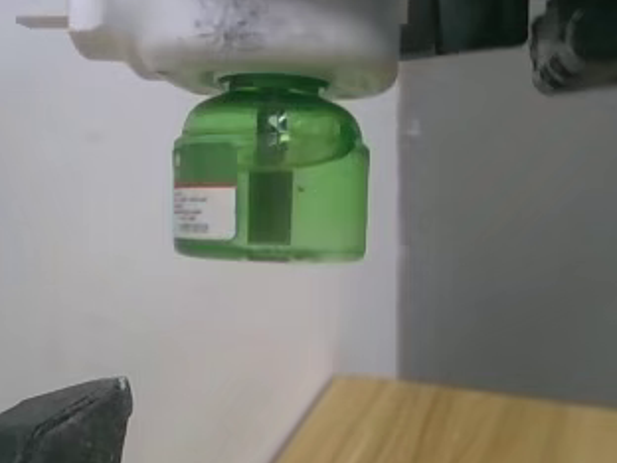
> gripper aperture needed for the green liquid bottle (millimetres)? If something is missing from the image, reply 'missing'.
about 37 millimeters
